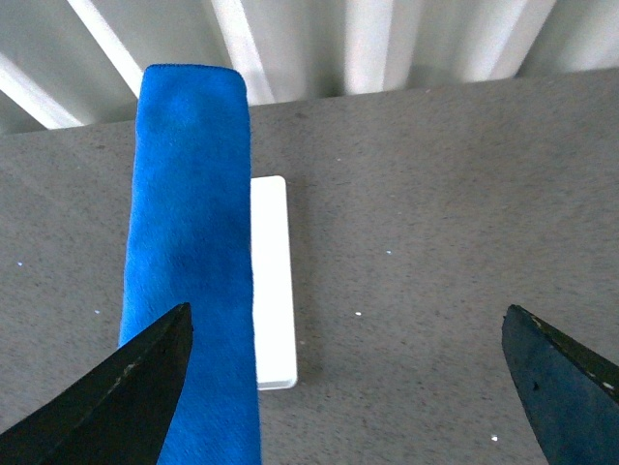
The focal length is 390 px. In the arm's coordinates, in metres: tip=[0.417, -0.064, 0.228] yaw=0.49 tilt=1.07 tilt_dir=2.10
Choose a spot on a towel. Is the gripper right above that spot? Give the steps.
Towel: at (188, 242)
Spot straight below the gripper: (335, 431)
Gap right in the picture ~ -0.108 m
Gap up in the picture ~ 0.112 m
Picture right, in the arm's axes = (cos(yaw), sin(yaw)) = (cos(0.49), sin(0.49)) = (0.882, 0.471)
Picture up, in the arm's axes = (-sin(yaw), cos(yaw)) = (-0.471, 0.882)
Move = gap right * picture right + gap up * picture up = -0.108 * (0.882, 0.471) + 0.112 * (-0.471, 0.882) = (-0.148, 0.048) m
New position = tip + move = (0.417, -0.064) + (-0.148, 0.048) = (0.269, -0.016) m
Distance to move = sqrt((-0.148)**2 + 0.048**2) = 0.156 m
Lined up (within 0.02 m)? 0.156 >= 0.02, so no
